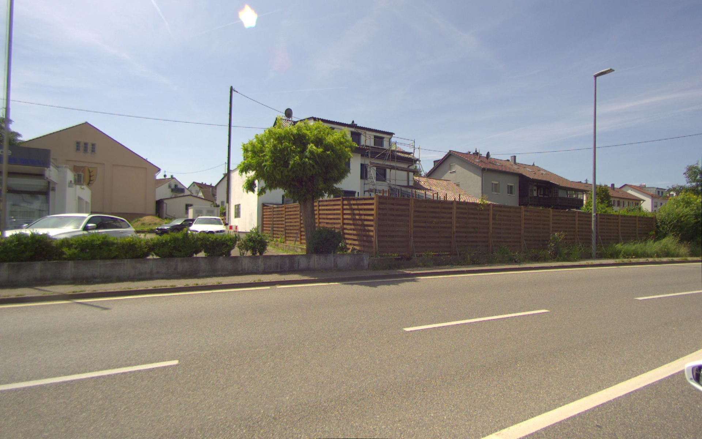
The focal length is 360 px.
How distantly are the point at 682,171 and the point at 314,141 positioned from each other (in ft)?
100

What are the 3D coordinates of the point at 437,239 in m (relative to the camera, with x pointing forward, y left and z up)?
(12.39, -2.88, -0.59)

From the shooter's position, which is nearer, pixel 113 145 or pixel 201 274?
pixel 201 274

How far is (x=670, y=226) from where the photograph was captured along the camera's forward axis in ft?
64.4

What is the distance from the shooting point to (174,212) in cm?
5535

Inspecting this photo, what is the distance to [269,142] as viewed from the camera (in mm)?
9736

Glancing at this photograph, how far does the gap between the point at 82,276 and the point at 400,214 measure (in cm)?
839

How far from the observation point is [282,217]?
1737 centimetres

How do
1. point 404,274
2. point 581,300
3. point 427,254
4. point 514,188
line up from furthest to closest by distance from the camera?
point 514,188
point 427,254
point 404,274
point 581,300

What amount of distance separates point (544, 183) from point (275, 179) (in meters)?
42.0

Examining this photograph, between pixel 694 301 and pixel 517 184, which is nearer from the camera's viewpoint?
pixel 694 301

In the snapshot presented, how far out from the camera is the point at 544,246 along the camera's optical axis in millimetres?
15176

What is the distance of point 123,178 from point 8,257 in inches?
1823

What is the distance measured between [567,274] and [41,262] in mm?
13120

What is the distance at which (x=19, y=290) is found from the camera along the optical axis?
21.4 feet

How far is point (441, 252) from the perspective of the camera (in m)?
12.1

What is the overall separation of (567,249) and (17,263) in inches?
715

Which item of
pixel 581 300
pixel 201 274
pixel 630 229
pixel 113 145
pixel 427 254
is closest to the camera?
pixel 581 300

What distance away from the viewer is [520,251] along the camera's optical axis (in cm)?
1410

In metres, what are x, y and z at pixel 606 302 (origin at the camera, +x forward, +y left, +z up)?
(7.00, -4.92, -1.50)

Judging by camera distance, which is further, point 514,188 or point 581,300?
point 514,188

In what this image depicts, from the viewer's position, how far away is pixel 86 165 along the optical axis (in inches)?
1762

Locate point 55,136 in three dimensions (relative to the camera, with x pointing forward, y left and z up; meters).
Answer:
(42.92, 35.51, 9.77)
